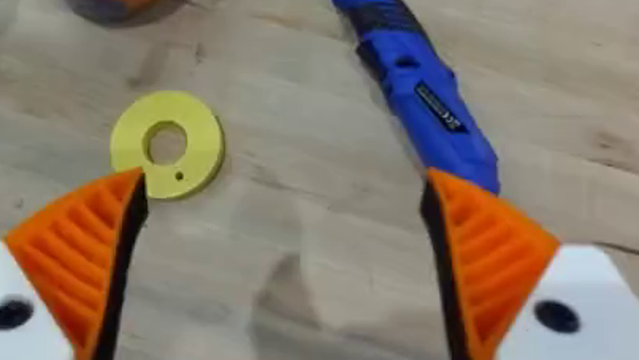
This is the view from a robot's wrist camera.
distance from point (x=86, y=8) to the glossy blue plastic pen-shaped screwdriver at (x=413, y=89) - 267 mm
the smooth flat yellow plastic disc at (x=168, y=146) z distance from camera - 465 mm
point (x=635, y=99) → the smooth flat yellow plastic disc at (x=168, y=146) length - 370 mm
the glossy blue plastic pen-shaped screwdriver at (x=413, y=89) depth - 431 mm
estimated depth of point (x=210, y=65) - 482 mm
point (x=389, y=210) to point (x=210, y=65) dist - 190 mm
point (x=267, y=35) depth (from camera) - 487 mm
